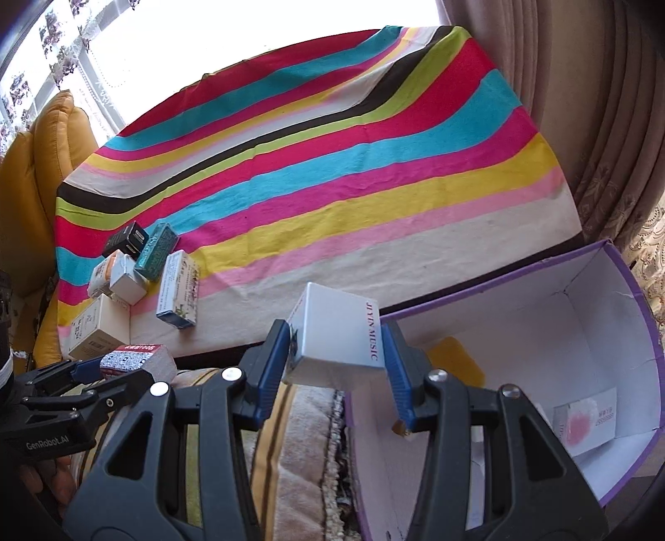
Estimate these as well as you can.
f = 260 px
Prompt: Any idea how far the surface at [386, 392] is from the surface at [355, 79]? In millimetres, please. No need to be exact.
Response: 541 mm

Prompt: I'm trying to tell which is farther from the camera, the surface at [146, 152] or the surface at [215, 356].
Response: the surface at [146, 152]

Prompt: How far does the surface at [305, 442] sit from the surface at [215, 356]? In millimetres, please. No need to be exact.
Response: 117 mm

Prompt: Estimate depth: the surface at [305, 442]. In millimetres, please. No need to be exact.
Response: 124 mm

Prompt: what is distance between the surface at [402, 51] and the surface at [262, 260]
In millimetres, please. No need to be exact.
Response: 467 mm

